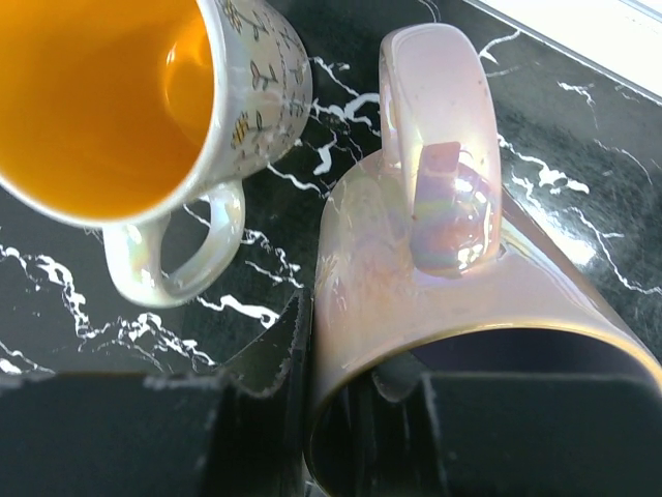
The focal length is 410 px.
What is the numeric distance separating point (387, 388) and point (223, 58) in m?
0.09

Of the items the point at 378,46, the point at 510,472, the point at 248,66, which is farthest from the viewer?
the point at 378,46

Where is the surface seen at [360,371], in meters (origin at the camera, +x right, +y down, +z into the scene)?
(0.005, 0.024, 0.083)

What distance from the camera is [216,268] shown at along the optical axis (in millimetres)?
194

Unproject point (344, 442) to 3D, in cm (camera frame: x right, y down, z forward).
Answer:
(0.3, 4.9, 10.5)

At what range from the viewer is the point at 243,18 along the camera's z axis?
0.12 m

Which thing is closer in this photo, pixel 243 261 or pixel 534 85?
pixel 534 85

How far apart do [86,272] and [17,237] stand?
0.05 metres

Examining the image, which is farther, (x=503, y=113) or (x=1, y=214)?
(x=1, y=214)

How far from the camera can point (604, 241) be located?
0.709 feet

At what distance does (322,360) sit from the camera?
0.10m

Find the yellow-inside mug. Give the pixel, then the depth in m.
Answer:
(114, 92), 0.176 m

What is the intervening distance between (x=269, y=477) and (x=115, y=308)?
25.8 cm

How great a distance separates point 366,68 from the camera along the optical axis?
205 mm

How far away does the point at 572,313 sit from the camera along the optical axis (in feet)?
0.28

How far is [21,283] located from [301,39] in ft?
0.84

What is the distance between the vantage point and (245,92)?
0.12 m

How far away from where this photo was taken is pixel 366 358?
84mm
